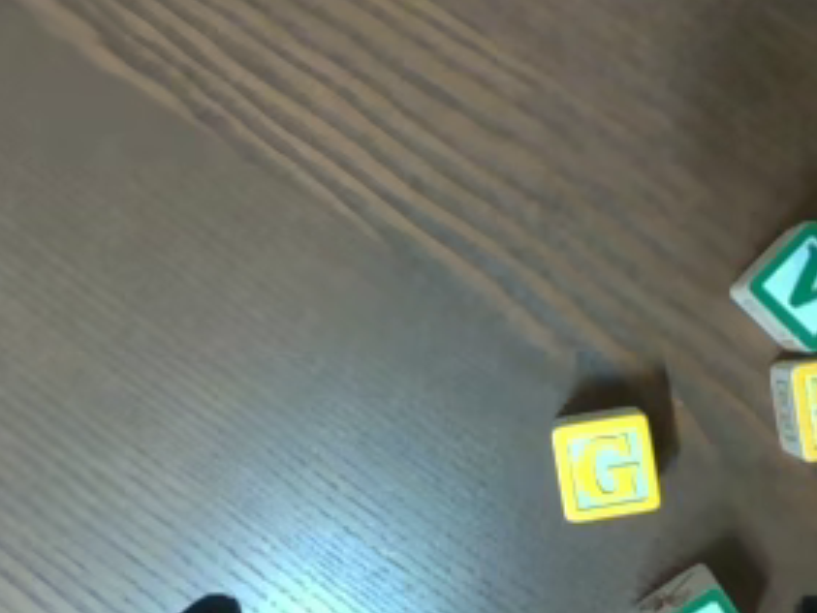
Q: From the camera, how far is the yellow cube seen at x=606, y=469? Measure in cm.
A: 29.3 cm
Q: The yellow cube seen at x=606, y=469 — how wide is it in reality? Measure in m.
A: 0.031 m
